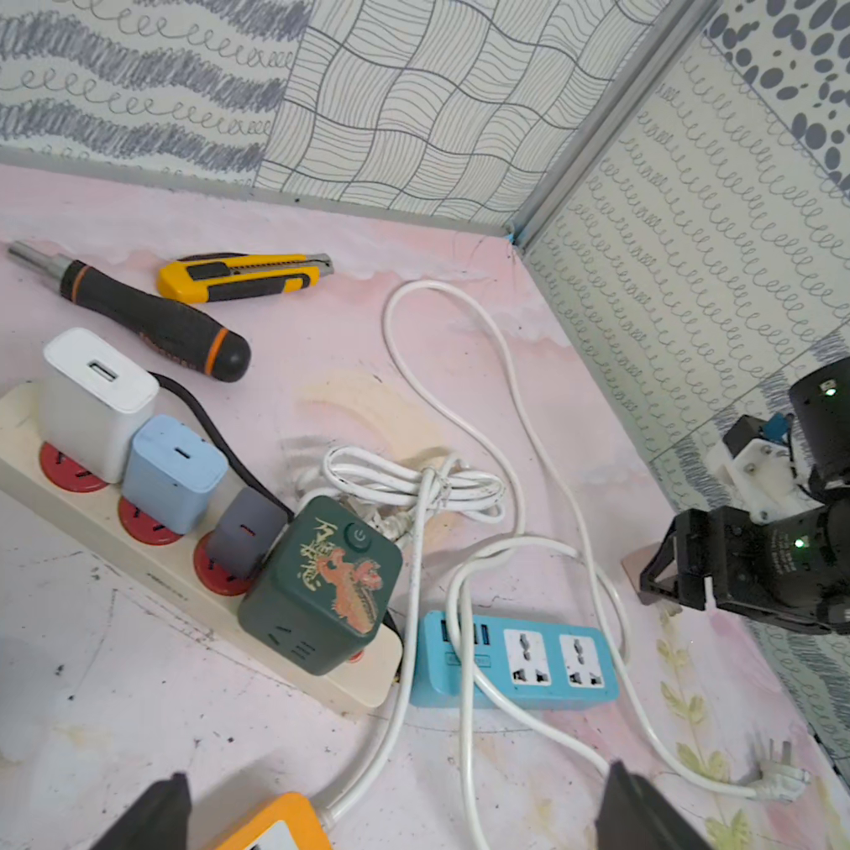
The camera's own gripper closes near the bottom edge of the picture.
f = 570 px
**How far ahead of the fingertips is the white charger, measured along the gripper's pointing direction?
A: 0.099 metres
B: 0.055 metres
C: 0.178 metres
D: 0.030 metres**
C

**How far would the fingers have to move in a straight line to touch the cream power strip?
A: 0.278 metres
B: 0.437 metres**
A

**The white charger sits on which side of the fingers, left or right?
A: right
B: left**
B

